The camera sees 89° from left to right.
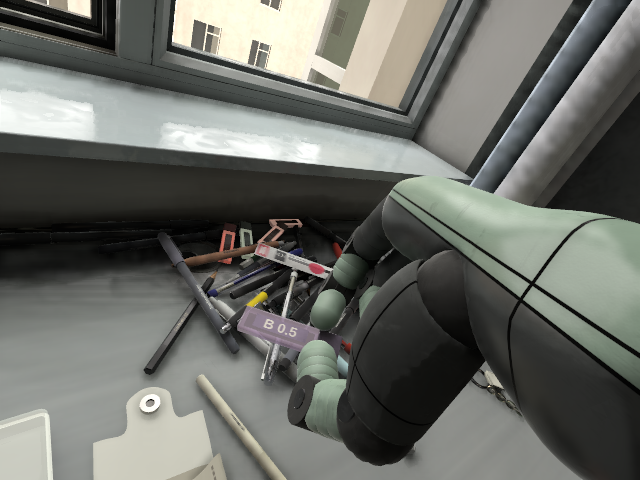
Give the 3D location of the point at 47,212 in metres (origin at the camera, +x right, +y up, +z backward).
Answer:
(-0.270, 0.027, -0.325)

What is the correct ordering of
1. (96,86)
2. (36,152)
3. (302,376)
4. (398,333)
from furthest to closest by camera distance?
1. (96,86)
2. (36,152)
3. (302,376)
4. (398,333)

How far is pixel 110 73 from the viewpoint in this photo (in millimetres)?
417

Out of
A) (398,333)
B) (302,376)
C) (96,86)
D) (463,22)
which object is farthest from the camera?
(463,22)

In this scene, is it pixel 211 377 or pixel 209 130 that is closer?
pixel 211 377

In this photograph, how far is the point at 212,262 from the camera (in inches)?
14.90

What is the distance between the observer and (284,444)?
0.246m

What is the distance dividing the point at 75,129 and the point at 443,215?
1.064ft

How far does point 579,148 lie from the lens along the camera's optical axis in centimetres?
60.6

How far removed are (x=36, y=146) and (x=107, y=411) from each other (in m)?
0.212

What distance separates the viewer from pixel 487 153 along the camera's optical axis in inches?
27.74

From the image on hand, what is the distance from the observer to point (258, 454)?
22.8 cm

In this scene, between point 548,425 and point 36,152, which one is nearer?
point 548,425

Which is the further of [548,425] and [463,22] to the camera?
[463,22]

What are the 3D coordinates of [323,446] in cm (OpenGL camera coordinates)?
(0.3, -16.0, -25.4)

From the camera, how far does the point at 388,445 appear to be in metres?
0.103

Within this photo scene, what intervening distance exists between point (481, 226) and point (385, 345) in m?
0.042

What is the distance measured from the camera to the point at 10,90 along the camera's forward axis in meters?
0.303

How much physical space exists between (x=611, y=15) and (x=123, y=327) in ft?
2.511

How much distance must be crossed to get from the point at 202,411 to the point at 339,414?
174mm

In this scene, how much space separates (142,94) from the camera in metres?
0.414

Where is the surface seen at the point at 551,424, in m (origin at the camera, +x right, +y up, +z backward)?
(0.044, -0.035, -0.062)

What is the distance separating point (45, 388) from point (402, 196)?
0.265 m
